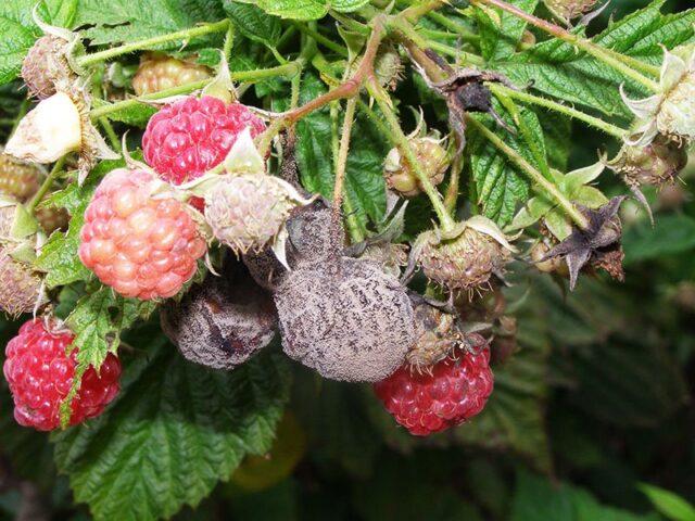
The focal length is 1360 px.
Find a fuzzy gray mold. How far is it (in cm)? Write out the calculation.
Location: (345, 319)
Endpoints: (276, 291), (411, 346)
Apparent size = sqrt((411 - 276)**2 + (346 - 291)**2) = 146 px
Real size ~ 2.1 cm
Depth = focal length * real size / apparent size = 1360 * 2.1 / 146 = 19.6 cm
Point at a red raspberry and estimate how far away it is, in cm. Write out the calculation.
Location: (139, 238)
Endpoints: (99, 185), (178, 290)
Apparent size = sqrt((178 - 99)**2 + (290 - 185)**2) = 131 px
Real size ~ 1.8 cm
Depth = focal length * real size / apparent size = 1360 * 1.8 / 131 = 18.7 cm
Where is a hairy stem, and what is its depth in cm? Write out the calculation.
Location: (198, 86)
Endpoints: (89, 114), (300, 66)
Apparent size = sqrt((300 - 89)**2 + (114 - 66)**2) = 216 px
Real size ~ 3.4 cm
Depth = focal length * real size / apparent size = 1360 * 3.4 / 216 = 21.4 cm
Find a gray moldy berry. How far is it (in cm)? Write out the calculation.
Location: (222, 320)
Endpoints: (168, 337), (272, 304)
Apparent size = sqrt((272 - 168)**2 + (337 - 304)**2) = 109 px
Real size ~ 1.7 cm
Depth = focal length * real size / apparent size = 1360 * 1.7 / 109 = 21.2 cm
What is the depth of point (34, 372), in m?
0.230
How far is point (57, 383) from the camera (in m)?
0.229
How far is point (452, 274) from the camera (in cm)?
20.6
